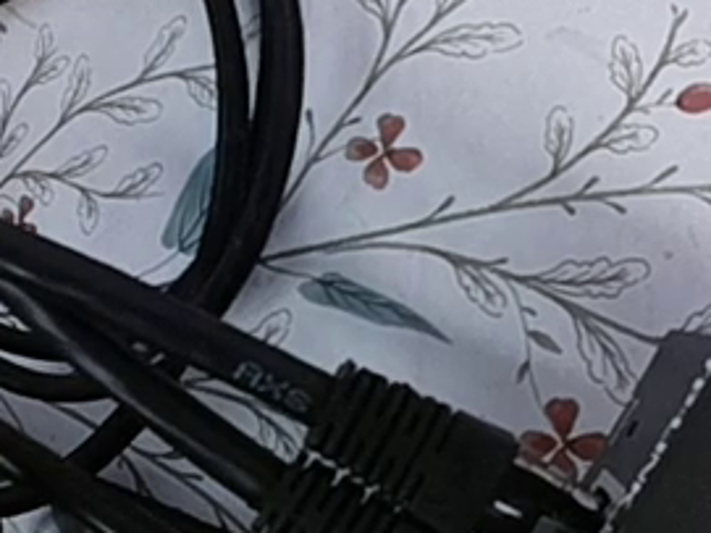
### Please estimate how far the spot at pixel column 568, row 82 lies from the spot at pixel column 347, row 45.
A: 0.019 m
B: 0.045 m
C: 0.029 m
B

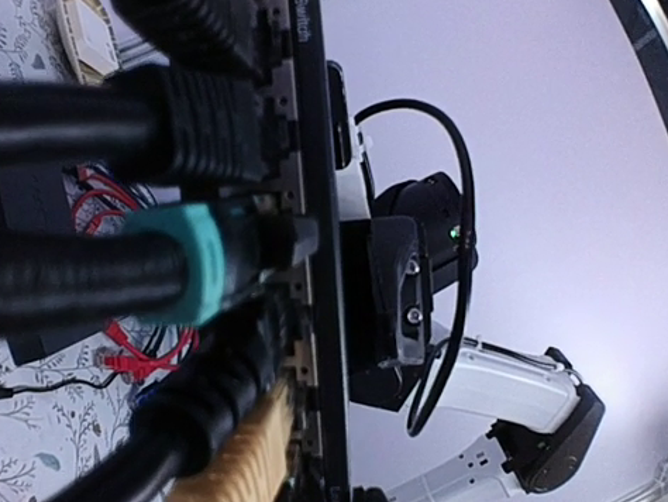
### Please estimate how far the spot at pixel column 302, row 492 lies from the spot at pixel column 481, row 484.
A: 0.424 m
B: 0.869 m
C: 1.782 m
A

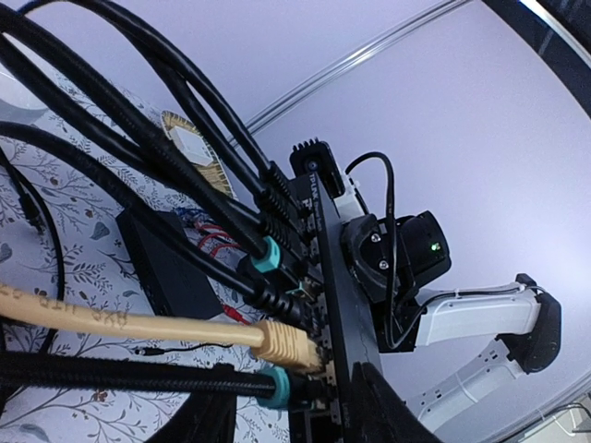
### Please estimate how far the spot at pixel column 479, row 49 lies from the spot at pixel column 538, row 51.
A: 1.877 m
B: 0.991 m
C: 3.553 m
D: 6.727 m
A

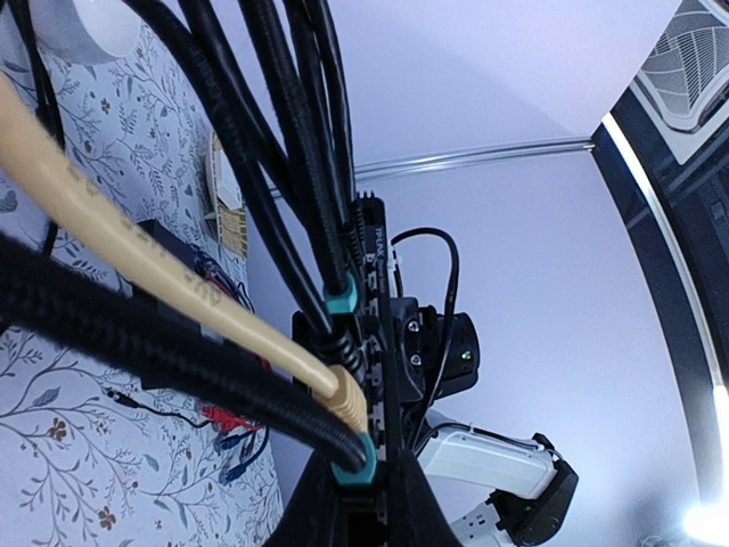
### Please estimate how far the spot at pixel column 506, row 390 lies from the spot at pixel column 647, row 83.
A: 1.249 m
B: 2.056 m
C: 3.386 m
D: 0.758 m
B

